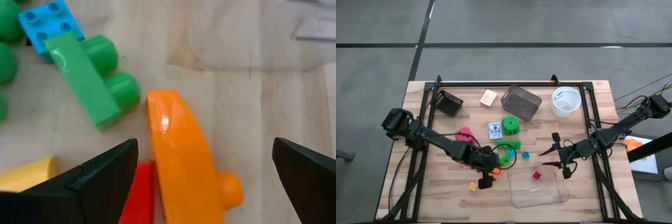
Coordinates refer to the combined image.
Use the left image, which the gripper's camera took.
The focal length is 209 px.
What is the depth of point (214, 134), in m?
0.17
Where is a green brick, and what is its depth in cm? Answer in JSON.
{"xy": [96, 79], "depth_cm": 13.0}
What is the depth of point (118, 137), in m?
0.16
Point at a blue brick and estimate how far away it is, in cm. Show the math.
Position in the image: (46, 21)
Edges: (30, 41), (72, 15)
Size in the image = √((72 - 30)² + (41 - 15)²) = 49 px
True size ≈ 3.2 cm
Depth = focal length · true size / size in the image = 209 · 3.2 / 49 = 13.6 cm
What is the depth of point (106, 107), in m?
0.13
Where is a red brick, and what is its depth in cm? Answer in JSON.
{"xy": [137, 193], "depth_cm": 12.7}
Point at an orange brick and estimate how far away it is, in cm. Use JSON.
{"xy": [183, 161], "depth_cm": 13.2}
